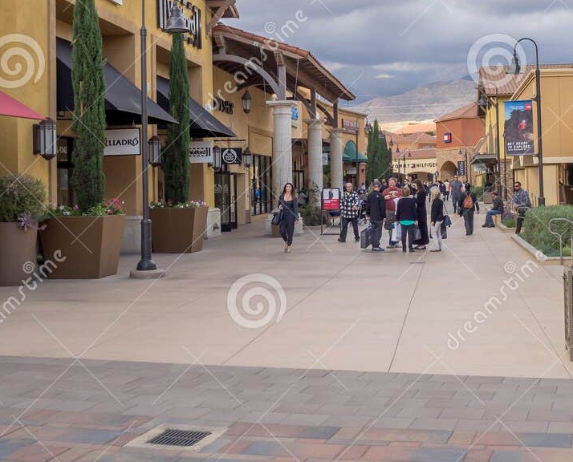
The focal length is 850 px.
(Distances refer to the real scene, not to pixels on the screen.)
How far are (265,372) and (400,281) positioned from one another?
6867 mm

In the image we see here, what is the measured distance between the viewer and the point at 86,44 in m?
15.4

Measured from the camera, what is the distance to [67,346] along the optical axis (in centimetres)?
892

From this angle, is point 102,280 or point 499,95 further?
point 499,95

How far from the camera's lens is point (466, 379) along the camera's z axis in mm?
6976

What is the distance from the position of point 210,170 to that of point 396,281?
1294 cm

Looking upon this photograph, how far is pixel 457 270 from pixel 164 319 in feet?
22.2

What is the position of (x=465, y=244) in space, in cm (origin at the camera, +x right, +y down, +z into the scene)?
(487, 36, 2278)

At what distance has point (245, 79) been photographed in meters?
31.9

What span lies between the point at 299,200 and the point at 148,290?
17.7 meters

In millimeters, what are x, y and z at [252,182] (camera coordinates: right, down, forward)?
(-1353, -1998, 34985)

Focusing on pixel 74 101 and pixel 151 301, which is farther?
pixel 74 101

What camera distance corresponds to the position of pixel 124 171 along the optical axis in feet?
69.4

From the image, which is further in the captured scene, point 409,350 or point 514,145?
point 514,145

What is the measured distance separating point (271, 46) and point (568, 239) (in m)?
13.5

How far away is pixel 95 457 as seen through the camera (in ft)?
17.3

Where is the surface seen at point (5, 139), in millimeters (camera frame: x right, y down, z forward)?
(-4802, -1595, 15164)

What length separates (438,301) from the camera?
11564mm

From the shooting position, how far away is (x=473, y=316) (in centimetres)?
1012

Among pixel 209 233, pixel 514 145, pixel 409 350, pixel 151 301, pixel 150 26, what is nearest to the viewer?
pixel 409 350

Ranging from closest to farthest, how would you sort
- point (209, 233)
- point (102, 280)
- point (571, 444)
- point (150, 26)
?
1. point (571, 444)
2. point (102, 280)
3. point (150, 26)
4. point (209, 233)

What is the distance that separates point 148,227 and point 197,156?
7.05 m

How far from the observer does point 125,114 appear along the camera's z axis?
18.2 meters
